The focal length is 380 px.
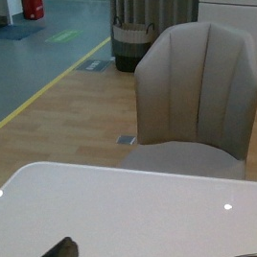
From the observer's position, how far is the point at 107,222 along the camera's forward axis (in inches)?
26.41

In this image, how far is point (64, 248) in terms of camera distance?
9.3cm

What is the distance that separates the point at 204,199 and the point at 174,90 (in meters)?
0.87

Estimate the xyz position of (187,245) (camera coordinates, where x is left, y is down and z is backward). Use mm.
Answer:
(-96, 190, -602)

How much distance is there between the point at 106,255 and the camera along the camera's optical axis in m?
0.59

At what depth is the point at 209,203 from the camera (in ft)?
2.30

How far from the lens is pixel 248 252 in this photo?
0.58 meters

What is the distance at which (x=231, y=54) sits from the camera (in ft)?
4.66

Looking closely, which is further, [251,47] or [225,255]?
[251,47]

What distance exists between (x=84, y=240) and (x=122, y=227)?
0.07 metres

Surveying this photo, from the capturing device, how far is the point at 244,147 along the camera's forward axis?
141.1cm

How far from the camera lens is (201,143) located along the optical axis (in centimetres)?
158.4

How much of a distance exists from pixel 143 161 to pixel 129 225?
80.2 centimetres

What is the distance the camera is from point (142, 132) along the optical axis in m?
1.56

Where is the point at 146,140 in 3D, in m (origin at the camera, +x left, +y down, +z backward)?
(-0.075, 0.051, -1.580)

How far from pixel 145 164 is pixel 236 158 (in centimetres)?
35.2

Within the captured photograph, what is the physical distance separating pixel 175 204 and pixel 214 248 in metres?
0.14

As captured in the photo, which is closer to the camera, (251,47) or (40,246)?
(40,246)

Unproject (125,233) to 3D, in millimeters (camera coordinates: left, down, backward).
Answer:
(6, 177, -638)

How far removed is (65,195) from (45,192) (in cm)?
4.4
